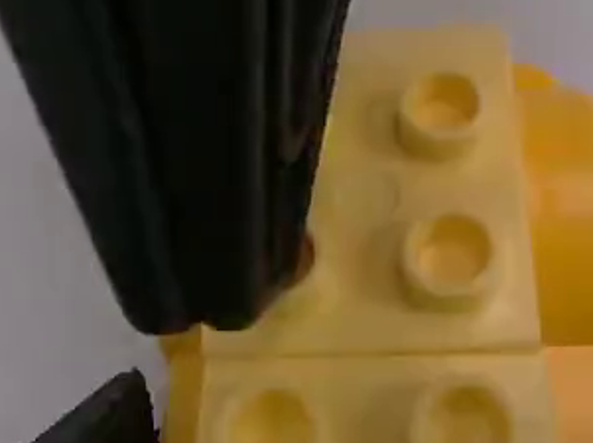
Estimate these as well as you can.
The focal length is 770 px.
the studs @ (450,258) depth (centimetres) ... 7
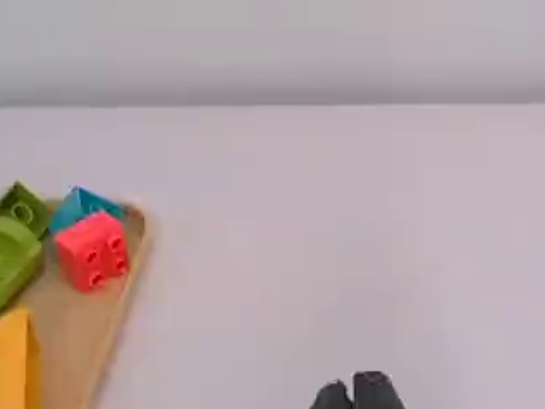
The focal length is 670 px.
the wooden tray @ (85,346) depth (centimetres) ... 36
